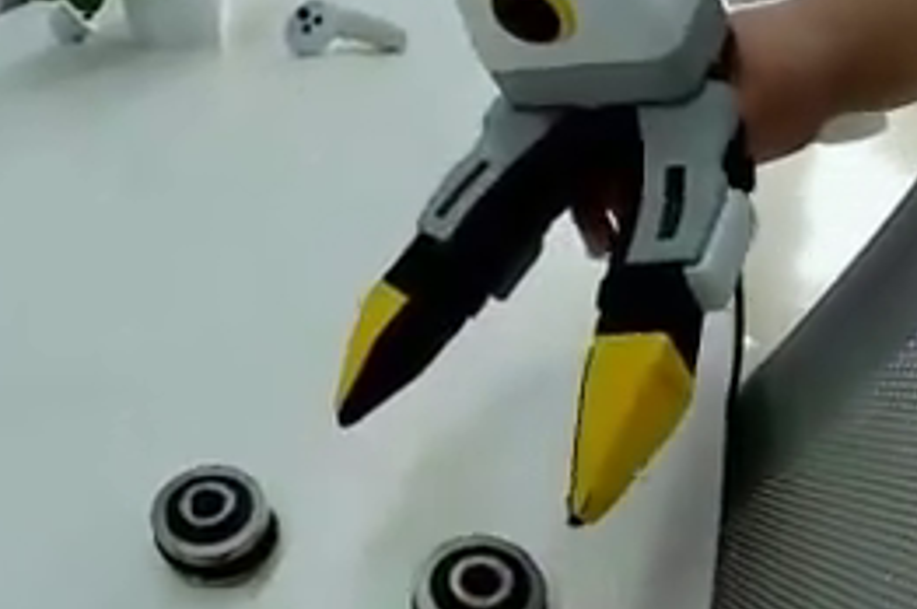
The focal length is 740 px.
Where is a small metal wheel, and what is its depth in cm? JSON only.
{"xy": [481, 589], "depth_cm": 22.0}
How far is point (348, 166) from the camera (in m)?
0.51
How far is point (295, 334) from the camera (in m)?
0.35
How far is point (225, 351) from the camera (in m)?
0.34
